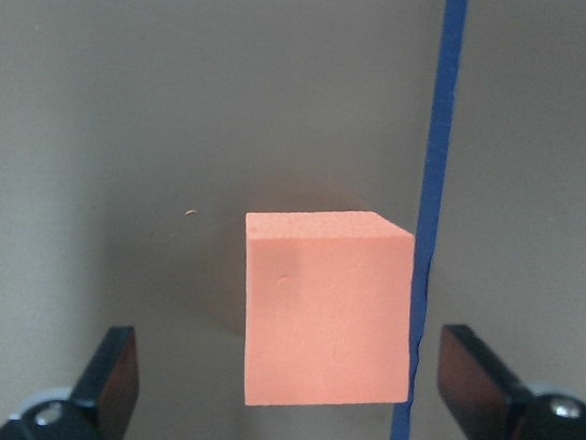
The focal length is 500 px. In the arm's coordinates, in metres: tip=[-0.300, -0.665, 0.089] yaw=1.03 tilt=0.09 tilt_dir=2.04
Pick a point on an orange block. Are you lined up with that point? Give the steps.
Orange block: pixel (329, 273)
Where the gripper would land: (280, 316)
Gap right in the image ≈ 0.017 m
Gap up in the image ≈ 0.016 m
Image right, in the arm's axes = (cos(yaw), sin(yaw)) = (cos(1.03), sin(1.03)) = (0.515, 0.857)
Image up, in the arm's axes = (-sin(yaw), cos(yaw)) = (-0.857, 0.515)
Move = gap right × image right + gap up × image up = 0.017 × (0.515, 0.857) + 0.016 × (-0.857, 0.515) = (-0.005, 0.023) m
Goal = tip + move = (-0.300, -0.665) + (-0.005, 0.023) = (-0.305, -0.642) m
Length of the move = √((-0.005)² + 0.023²) = 0.024 m
Lined up (within 0.02 m)? 0.024 ≥ 0.02, so no
